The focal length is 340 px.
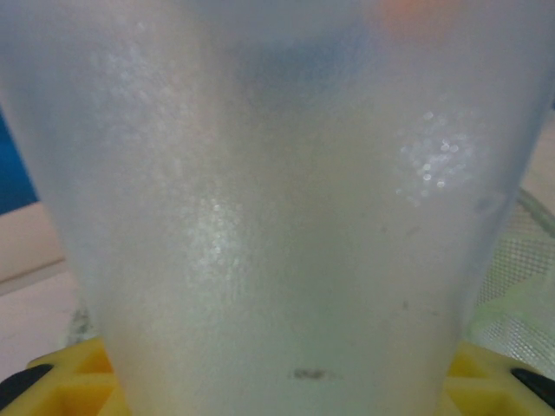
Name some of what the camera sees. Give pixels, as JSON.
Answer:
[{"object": "clear bottle", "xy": [277, 217]}]

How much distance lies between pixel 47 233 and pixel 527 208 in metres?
0.56

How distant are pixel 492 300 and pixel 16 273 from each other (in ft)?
2.14

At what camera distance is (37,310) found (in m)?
0.50

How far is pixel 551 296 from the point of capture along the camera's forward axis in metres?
0.16

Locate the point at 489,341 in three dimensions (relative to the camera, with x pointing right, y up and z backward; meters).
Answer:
(0.121, -0.076, -0.191)

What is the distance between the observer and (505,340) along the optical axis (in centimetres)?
18.3

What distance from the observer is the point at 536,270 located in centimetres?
17.0

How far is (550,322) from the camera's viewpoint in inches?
6.42

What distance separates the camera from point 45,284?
519mm

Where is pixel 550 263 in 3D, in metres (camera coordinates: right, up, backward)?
(0.133, -0.027, -0.163)

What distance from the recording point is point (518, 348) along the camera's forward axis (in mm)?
174

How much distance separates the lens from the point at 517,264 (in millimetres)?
179

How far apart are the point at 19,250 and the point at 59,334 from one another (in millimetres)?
139
